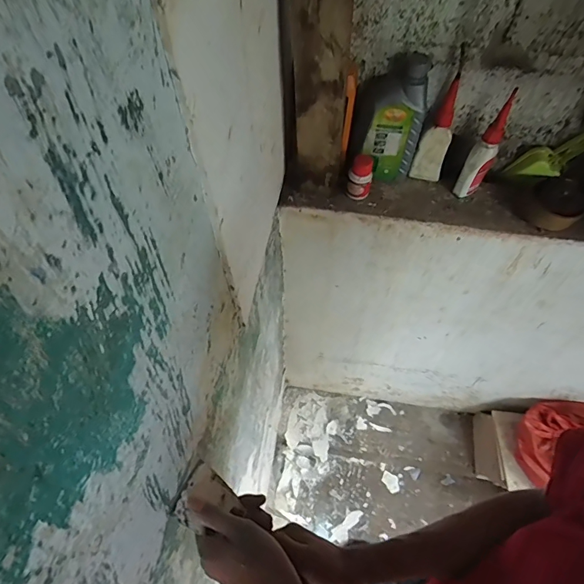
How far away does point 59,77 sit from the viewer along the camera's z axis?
6.79 inches

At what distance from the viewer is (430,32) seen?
0.580 m

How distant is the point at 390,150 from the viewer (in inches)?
27.20

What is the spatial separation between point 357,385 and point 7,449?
1273 mm

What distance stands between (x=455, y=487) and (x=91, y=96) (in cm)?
151.1

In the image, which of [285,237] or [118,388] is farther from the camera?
[285,237]

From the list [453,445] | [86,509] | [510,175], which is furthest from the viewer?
[453,445]

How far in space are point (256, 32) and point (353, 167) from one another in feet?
1.066

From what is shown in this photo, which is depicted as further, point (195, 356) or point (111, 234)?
point (195, 356)

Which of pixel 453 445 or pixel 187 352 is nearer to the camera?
pixel 187 352

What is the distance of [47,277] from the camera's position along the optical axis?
182 mm

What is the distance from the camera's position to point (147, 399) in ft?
0.990

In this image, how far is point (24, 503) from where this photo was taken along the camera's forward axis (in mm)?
186

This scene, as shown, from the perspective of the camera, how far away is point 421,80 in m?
0.598

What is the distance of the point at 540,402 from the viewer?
1.242 meters

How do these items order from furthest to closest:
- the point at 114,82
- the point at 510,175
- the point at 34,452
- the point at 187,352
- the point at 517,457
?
the point at 517,457, the point at 510,175, the point at 187,352, the point at 114,82, the point at 34,452

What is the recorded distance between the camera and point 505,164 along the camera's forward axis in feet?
2.435

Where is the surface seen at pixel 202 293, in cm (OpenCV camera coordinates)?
(-8.7, 0.1, 39.6)

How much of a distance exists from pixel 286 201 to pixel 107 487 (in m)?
0.565

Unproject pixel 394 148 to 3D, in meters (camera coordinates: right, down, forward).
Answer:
(0.173, -0.242, 0.686)

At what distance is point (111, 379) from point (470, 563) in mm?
404

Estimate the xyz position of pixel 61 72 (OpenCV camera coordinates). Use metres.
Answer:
(-0.098, -0.093, 0.173)

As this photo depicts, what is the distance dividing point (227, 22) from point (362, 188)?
416 millimetres
